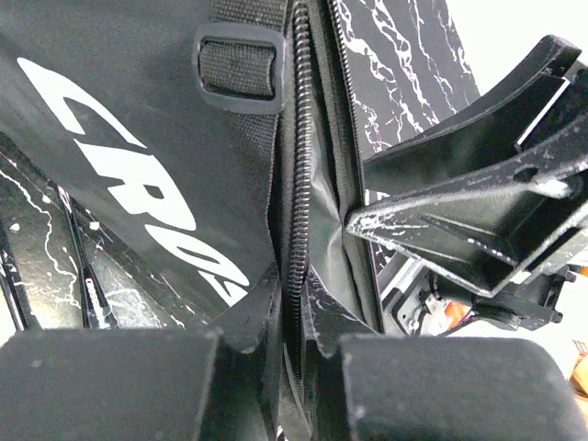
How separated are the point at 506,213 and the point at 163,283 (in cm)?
26.1

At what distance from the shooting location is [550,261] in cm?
16.5

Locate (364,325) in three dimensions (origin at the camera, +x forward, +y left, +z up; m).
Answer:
(0.085, -0.016, -0.024)

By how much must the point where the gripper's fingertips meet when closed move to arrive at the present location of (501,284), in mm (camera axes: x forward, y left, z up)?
(22, -101, -10)

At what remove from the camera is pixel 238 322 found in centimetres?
8.4

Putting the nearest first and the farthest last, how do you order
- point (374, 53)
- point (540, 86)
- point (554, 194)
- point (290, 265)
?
point (290, 265), point (554, 194), point (540, 86), point (374, 53)

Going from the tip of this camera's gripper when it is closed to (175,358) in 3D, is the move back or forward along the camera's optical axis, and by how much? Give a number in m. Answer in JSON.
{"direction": "back", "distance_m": 0.110}

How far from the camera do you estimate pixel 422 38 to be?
45.3 centimetres

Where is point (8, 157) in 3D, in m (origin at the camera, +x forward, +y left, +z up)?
(0.243, 0.197, 0.046)

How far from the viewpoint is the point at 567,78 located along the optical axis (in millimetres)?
166

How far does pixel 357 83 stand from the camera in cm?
40.3

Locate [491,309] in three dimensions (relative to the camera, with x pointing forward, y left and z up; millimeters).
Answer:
(403, -223, -97)

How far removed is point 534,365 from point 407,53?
48.0 centimetres

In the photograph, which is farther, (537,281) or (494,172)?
(537,281)

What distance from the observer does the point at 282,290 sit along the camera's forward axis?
0.365 feet

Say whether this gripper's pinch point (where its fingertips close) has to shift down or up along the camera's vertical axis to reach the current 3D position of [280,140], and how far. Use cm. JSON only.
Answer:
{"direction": "up", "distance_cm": 4.1}

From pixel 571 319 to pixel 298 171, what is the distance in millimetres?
403

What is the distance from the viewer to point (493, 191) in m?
0.148

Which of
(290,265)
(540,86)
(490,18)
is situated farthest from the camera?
(490,18)

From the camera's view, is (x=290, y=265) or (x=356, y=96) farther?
(x=356, y=96)

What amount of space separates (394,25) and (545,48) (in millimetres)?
299

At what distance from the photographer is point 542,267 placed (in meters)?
0.169

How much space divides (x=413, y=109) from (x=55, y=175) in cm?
39.7

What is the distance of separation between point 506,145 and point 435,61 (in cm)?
34.2

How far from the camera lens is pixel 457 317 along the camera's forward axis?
0.533 metres

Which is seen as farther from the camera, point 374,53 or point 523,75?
point 374,53

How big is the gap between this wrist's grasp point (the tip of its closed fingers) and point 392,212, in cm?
5.5
